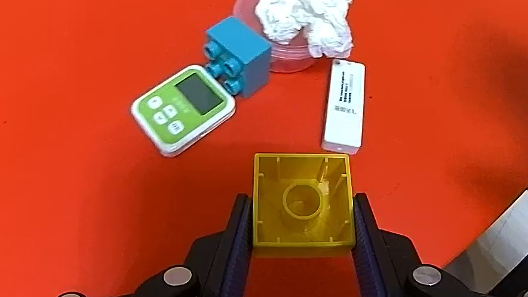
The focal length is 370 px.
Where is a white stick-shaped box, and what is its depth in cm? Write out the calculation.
Position in the image: (346, 107)
Endpoints: (326, 105), (364, 109)
Apparent size = √((364 - 326)² + (109 - 105)²) = 38 px
True size ≈ 2.1 cm
Depth = focal length × true size / apparent size = 370 × 2.1 / 38 = 20.4 cm
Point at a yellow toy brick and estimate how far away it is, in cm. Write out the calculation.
Position in the image: (302, 202)
Endpoints: (252, 201), (352, 202)
Apparent size = √((352 - 252)² + (202 - 201)²) = 100 px
True size ≈ 3.2 cm
Depth = focal length × true size / apparent size = 370 × 3.2 / 100 = 11.8 cm
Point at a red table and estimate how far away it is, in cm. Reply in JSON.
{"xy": [29, 71], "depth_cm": 18.9}
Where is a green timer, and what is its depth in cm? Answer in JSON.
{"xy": [183, 111], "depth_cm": 18.3}
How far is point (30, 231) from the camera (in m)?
0.140
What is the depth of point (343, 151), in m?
0.190
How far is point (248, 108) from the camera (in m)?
0.198
